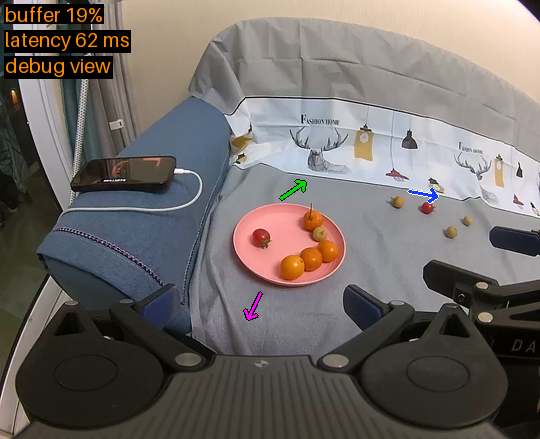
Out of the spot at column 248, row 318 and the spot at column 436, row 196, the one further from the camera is the spot at column 436, row 196.
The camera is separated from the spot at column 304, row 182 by 62.3 centimeters.
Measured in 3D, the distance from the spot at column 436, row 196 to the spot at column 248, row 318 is 62.4 centimeters.
